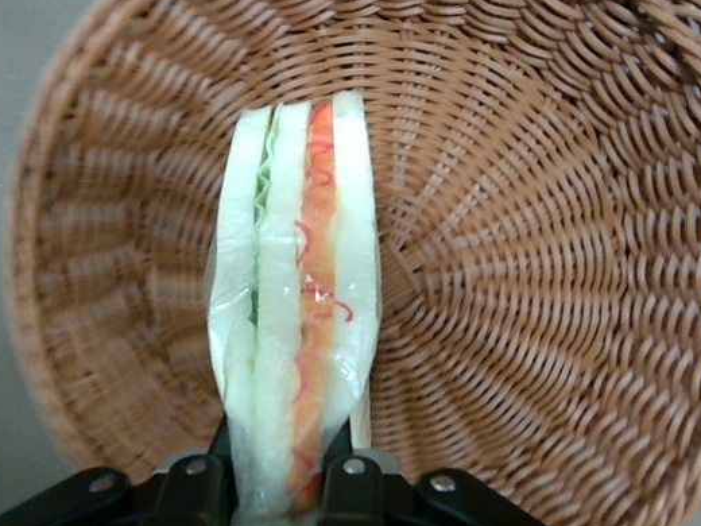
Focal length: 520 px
Give a pixel on the sandwich, and its distance along the optical axis in millimeters.
<295, 320>, 144 mm
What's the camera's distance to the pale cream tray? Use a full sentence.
This photo doesn't show any pale cream tray.
